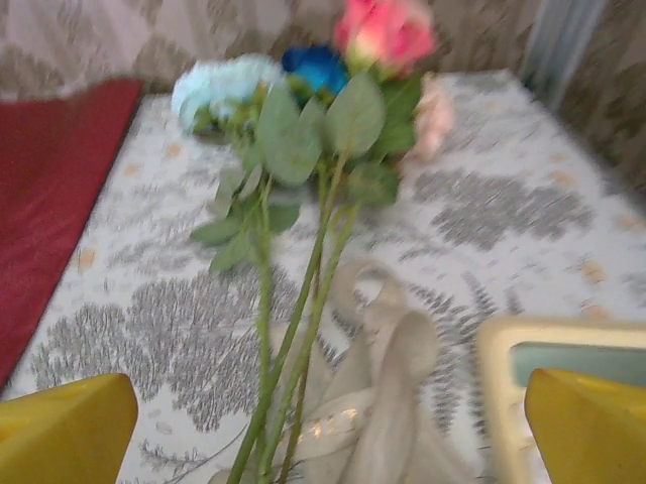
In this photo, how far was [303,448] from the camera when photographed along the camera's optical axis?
0.183 meters

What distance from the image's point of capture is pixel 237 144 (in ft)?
1.139

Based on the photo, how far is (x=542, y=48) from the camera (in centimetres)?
43.8

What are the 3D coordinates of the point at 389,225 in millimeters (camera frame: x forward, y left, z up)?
(285, -46, 12)

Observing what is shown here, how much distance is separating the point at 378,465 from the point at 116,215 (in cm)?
25.4

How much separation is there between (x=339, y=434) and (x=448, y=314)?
96 mm

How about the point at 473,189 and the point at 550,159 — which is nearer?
the point at 473,189

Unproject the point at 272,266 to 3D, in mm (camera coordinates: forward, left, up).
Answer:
(262, 36, -17)

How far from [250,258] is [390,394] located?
13.0 centimetres

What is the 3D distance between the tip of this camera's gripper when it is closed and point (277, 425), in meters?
0.102

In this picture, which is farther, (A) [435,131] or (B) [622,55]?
(B) [622,55]

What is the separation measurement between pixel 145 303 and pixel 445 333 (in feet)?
0.600

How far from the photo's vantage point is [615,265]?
0.256 meters

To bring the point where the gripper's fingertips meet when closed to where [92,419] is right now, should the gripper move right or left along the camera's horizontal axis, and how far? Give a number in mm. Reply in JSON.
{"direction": "left", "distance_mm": 48}

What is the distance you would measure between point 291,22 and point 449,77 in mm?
183

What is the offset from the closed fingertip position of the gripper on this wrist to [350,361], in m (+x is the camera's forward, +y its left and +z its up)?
(0.119, -0.012, -0.029)

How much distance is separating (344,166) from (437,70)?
0.264 m

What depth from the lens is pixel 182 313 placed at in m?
0.240

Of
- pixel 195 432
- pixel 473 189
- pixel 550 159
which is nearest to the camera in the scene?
pixel 195 432

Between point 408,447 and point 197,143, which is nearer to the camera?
point 408,447

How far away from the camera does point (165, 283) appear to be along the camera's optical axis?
255 millimetres

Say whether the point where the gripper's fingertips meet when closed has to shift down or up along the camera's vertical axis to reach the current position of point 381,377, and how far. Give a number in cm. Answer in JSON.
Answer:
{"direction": "down", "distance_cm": 2.5}

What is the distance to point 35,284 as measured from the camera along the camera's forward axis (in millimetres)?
253

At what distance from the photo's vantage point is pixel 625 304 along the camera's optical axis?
0.773 ft

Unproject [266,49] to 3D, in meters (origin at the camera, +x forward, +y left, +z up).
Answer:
(0.417, 0.063, 0.204)

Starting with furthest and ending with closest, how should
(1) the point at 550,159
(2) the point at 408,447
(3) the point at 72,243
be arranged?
1. (1) the point at 550,159
2. (3) the point at 72,243
3. (2) the point at 408,447

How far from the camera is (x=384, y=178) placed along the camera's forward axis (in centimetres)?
27.0
